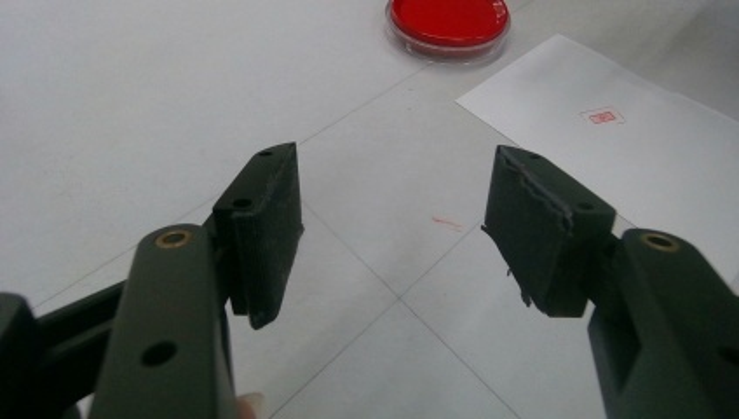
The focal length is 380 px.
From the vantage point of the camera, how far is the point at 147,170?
7.23 inches

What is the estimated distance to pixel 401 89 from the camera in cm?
22.0

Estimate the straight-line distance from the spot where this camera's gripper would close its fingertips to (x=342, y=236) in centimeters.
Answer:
6.2

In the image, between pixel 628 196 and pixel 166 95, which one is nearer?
pixel 628 196

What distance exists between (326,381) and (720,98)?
26.8 centimetres

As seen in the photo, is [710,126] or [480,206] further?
[710,126]

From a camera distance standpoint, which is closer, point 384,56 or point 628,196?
point 628,196

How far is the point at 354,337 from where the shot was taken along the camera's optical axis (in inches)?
5.56

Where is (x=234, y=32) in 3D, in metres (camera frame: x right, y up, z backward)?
(-0.090, 0.117, -0.249)

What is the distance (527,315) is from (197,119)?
18.7 centimetres

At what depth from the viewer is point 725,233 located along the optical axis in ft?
0.555

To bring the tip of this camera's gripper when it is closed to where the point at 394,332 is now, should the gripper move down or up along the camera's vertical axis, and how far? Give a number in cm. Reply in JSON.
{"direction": "down", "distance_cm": 5.1}

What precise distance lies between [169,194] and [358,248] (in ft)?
0.303

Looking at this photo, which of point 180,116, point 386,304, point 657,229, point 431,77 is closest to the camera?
point 386,304

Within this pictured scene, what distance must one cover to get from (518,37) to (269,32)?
16.6cm

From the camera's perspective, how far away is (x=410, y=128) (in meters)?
0.203

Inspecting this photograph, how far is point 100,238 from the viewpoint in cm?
16.2

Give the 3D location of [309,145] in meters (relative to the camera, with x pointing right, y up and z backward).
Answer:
(-0.031, 0.033, -0.194)

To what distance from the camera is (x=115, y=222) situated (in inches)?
6.56

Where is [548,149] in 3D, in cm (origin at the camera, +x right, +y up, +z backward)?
(9.2, 3.1, -19.5)

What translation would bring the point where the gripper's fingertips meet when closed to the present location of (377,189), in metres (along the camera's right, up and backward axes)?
(-0.001, 0.005, -0.072)

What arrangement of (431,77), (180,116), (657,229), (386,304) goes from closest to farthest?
(386,304) → (657,229) → (180,116) → (431,77)

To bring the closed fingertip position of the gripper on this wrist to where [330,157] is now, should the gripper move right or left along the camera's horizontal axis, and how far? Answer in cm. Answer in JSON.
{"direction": "left", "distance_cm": 2.4}

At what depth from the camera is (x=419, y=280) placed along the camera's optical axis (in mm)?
155

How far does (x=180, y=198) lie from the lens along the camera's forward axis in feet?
0.573

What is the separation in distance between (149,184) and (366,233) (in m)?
0.107

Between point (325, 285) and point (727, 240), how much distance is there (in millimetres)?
179
